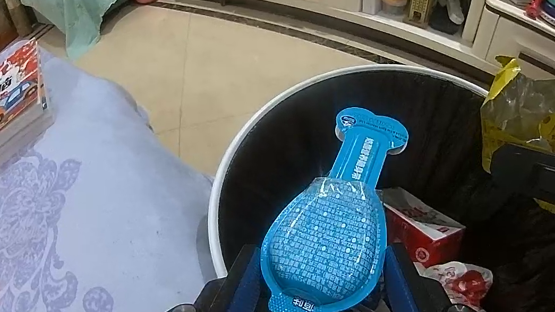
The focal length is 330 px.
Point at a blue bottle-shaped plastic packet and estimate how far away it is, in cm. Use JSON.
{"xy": [325, 245], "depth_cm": 10.9}
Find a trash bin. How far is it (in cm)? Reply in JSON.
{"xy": [532, 250], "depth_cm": 17.0}
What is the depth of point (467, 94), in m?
0.20
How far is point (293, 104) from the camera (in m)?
0.20
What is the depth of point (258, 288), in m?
0.10
